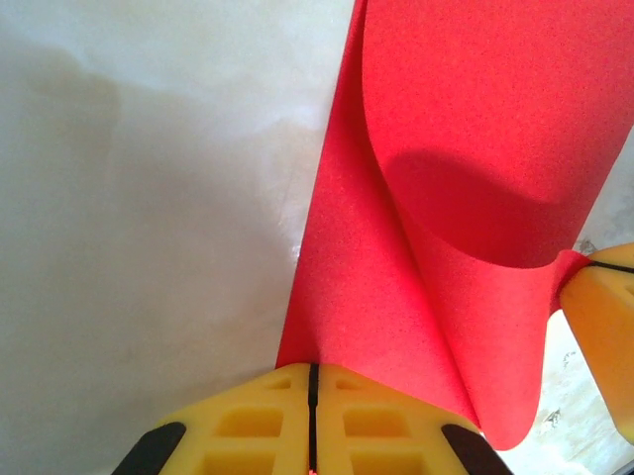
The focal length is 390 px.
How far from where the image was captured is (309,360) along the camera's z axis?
0.090 meters

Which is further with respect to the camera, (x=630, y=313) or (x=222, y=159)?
(x=630, y=313)

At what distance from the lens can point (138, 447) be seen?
5.7cm

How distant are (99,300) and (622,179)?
150 mm

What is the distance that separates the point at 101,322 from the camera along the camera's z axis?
0.066m

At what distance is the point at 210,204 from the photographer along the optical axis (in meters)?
0.066

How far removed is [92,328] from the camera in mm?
66

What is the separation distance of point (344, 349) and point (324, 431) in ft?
0.102

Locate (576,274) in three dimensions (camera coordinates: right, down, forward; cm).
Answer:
(7.0, 0.9, 10.1)

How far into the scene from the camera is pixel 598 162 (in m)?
0.111

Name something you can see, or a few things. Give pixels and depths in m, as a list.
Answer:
- paper (475, 148): 0.087 m

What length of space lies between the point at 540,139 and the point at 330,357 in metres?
0.074

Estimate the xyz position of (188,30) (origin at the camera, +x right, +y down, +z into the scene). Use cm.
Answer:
(-1.7, -3.0, 5.5)

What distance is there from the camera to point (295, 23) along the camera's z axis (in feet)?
0.201

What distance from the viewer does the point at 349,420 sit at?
0.071 m

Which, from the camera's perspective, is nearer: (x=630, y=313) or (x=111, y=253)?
(x=111, y=253)

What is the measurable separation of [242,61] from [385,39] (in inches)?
1.06
